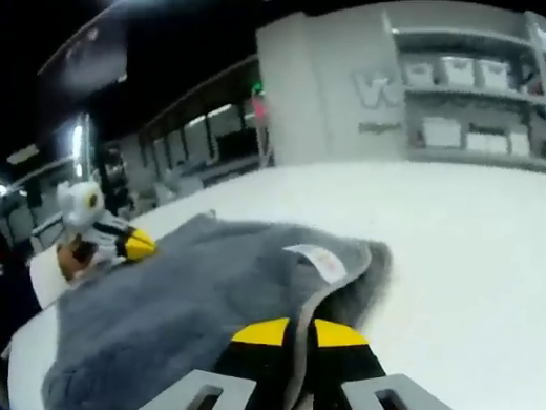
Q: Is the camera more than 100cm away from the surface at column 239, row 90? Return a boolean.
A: True
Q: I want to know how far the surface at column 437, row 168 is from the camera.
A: About 57.5cm.
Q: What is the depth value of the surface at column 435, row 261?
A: About 18.1cm.
